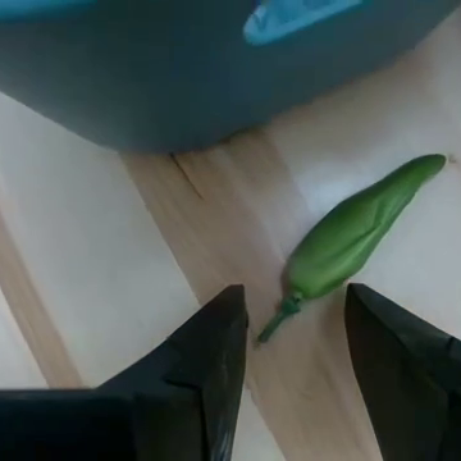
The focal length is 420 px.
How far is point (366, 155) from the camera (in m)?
0.12
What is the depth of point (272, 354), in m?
0.11
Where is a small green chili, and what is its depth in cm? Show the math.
Pixel: (361, 237)
Edge pixels: (276, 308), (430, 154)
Size in the image = √((430 - 276)² + (308 - 154)²) = 218 px
Actual size ≈ 5.9 cm
Distance from the camera = focal length · actual size / size in the image = 420 · 5.9 / 218 = 11.4 cm
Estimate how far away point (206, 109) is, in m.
0.08
